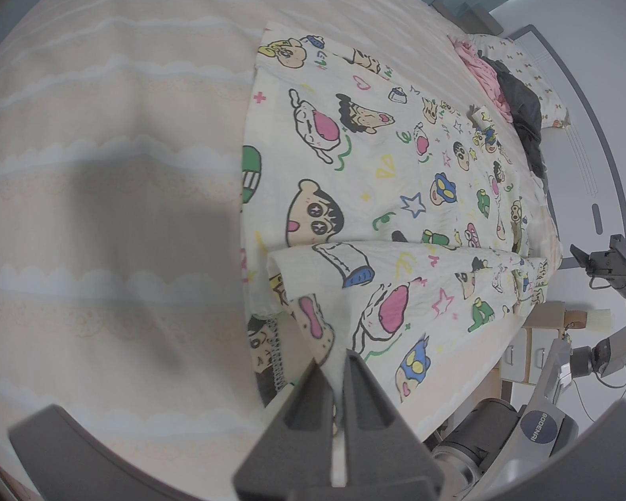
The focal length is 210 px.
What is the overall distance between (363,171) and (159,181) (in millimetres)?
139

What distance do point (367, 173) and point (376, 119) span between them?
7.0cm

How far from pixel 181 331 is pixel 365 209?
0.449 ft

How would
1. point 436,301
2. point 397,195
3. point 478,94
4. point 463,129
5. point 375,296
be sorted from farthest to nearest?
point 478,94 > point 463,129 > point 397,195 > point 436,301 > point 375,296

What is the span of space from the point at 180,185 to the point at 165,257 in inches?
1.59

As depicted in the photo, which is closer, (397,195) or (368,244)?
(368,244)

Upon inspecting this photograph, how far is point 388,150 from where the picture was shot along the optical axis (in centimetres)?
16.4

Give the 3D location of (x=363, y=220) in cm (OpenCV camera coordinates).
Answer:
(3.4, -2.1, 13.7)

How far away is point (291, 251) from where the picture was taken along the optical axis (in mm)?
98

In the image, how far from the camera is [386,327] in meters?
0.110

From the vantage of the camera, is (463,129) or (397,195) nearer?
(397,195)

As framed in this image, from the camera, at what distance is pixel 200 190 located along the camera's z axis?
0.357ft

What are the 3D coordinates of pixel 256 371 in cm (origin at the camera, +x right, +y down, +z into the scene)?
(-3.4, 6.9, 10.8)

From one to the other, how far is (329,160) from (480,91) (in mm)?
705

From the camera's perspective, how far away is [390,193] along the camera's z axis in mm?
156

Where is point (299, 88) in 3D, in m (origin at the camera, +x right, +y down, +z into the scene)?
(-0.013, -0.126, 0.134)

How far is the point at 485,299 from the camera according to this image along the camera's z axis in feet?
0.579

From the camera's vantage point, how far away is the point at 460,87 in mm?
313

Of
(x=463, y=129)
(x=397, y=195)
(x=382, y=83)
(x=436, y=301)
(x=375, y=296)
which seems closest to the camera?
(x=375, y=296)

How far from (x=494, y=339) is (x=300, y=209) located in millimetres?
335

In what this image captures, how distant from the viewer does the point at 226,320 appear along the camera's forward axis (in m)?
0.106

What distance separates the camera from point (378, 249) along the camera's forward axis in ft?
0.369

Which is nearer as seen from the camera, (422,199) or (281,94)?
(281,94)
